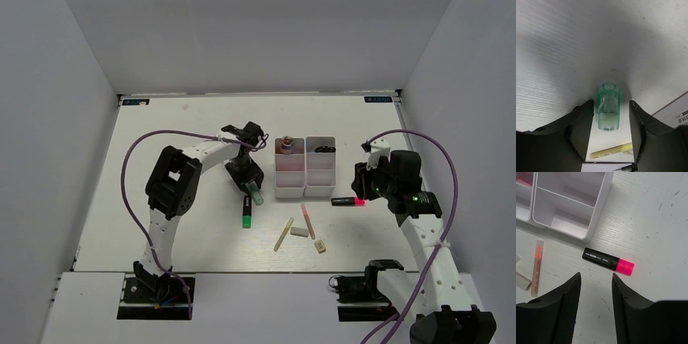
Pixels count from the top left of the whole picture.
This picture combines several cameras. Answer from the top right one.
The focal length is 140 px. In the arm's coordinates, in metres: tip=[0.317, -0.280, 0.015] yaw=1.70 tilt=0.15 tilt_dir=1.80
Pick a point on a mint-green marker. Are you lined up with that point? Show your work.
Mint-green marker: at (608, 107)
Going straight down, the gripper lands at: (610, 103)
Error right in the picture ≈ -0.003 m
Error up in the picture ≈ 0.008 m (as if seen from straight overhead; perspective puts the point's pixel below the landing spot)
Picture right, in the arm's axes = (cos(yaw), sin(yaw)) = (cos(1.70), sin(1.70)) = (-0.129, 0.992)
Picture up, in the arm's axes = (-sin(yaw), cos(yaw)) = (-0.992, -0.129)
Move = error right × picture right + error up × picture up = -0.003 × (-0.129, 0.992) + 0.008 × (-0.992, -0.129) = (-0.008, -0.004) m
New position = tip + move = (0.317, -0.280) + (-0.008, -0.004) = (0.309, -0.284) m
Length of the move = √((-0.008)² + (-0.004)²) = 0.009 m
Lined up (within 0.02 m)? 0.009 < 0.02, so yes
